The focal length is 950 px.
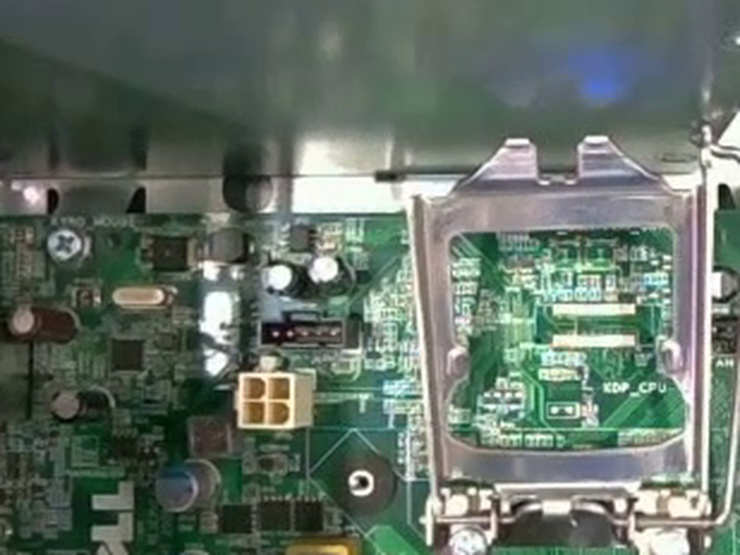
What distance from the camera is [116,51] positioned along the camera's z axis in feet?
0.39

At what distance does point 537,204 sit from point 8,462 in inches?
4.36

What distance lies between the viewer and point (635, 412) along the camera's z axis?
0.17 metres

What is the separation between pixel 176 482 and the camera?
17.1 centimetres

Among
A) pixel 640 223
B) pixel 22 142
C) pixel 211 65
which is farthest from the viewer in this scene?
pixel 22 142

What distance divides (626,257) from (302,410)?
64 millimetres

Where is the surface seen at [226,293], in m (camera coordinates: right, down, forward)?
(-0.026, 0.003, 0.182)

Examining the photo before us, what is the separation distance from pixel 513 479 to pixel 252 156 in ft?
0.24

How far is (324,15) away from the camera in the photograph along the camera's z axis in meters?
0.10

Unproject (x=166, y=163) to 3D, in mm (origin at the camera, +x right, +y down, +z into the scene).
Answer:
(-36, -21, 182)

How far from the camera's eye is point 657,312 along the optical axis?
0.17 m

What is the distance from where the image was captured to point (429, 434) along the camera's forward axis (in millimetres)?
161

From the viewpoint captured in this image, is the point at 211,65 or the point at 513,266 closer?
the point at 211,65

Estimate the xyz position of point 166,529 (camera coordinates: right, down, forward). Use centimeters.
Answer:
(-3.7, 4.7, 18.0)

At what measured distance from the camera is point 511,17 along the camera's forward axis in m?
0.10

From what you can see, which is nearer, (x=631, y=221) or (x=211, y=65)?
(x=211, y=65)

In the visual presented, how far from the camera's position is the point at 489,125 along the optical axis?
14.8 cm

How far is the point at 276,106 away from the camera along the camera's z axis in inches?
5.59

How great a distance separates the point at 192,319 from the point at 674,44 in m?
0.11

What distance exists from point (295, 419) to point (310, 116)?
0.175 ft

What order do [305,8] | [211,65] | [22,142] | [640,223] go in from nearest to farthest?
[305,8] → [211,65] → [640,223] → [22,142]

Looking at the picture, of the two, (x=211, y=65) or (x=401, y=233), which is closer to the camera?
(x=211, y=65)
